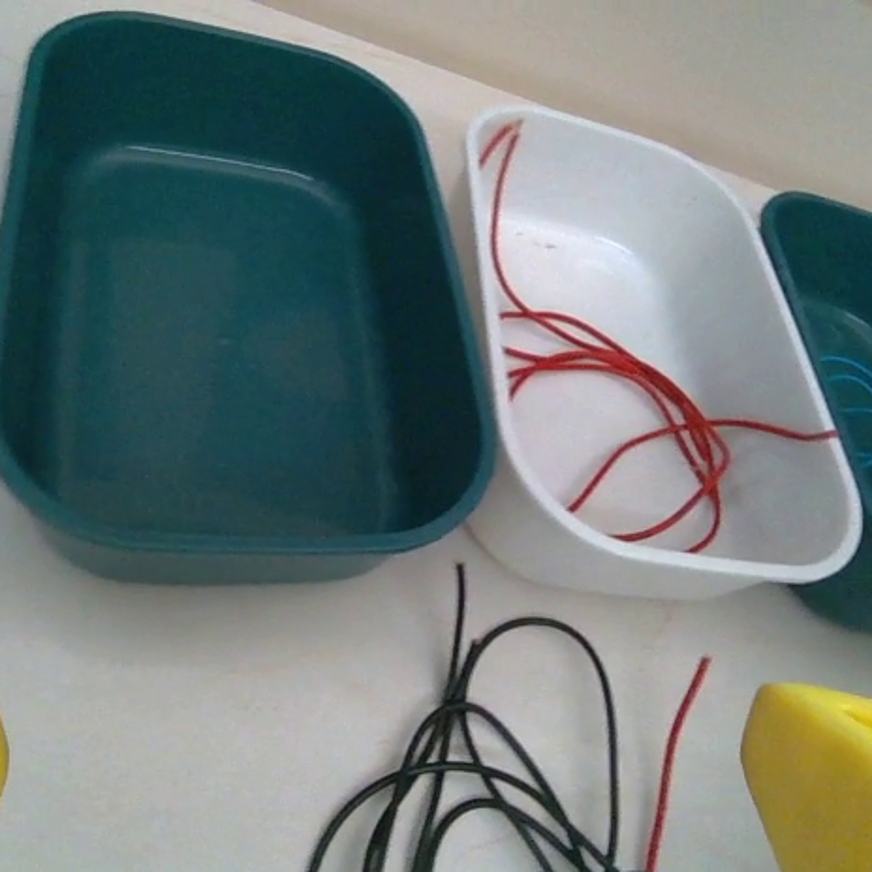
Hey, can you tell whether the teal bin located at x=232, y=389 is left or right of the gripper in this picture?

Left

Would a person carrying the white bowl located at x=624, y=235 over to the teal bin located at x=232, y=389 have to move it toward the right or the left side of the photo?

Left

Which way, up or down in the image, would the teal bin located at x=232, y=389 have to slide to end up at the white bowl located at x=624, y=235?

Up

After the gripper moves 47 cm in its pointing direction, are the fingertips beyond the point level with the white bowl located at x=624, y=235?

Yes

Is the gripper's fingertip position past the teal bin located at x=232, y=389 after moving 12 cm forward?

No

